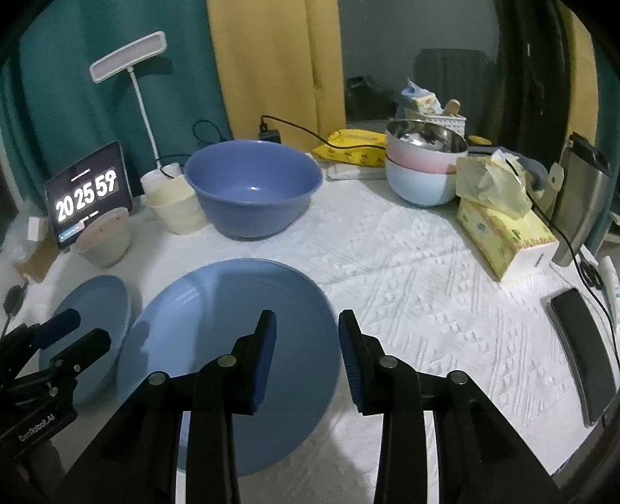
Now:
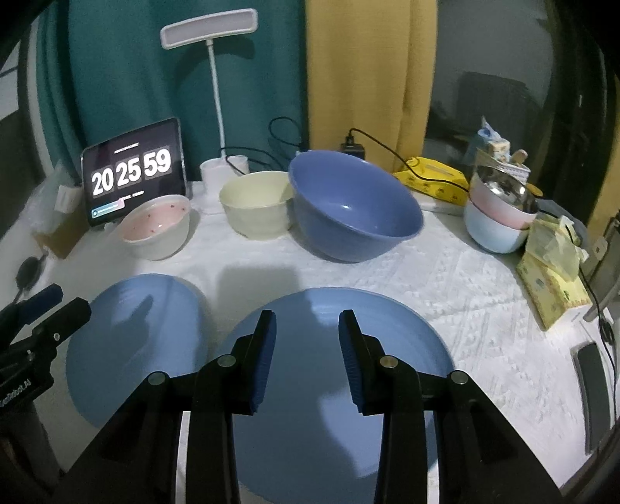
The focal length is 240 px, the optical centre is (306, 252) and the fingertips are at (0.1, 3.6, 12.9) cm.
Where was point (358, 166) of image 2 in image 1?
[257, 147]
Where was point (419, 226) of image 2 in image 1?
[315, 185]
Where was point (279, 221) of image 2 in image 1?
[196, 213]
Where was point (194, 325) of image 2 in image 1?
[126, 315]
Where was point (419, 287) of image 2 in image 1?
[329, 251]
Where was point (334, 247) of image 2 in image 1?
[240, 226]
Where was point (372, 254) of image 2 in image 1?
[277, 225]
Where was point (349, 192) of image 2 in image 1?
[252, 174]
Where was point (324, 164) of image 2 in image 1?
[226, 154]
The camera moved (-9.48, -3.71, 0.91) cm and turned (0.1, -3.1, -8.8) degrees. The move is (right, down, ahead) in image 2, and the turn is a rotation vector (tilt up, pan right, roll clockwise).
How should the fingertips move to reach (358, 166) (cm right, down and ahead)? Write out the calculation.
In image 1: (257, 147)
Lens distortion: too large to triangulate
Estimated depth: about 31.6 cm
Right of the camera: about 7.3 cm
Down from the camera: about -12.1 cm
From the fingertips = (right, down, depth) - fingertips = (7.3, -12.1, 31.6) - (0.1, 3.6, 12.9) = (7.2, -15.7, 18.7) cm
Between the fingers? no
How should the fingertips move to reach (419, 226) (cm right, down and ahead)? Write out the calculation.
In image 1: (315, 185)
Lens distortion: too large to triangulate
Estimated depth: about 24.6 cm
Right of the camera: about 12.6 cm
Down from the camera: about -2.9 cm
From the fingertips = (right, down, depth) - fingertips = (12.6, -2.9, 24.6) - (0.1, 3.6, 12.9) = (12.5, -6.5, 11.7) cm
Between the fingers? no
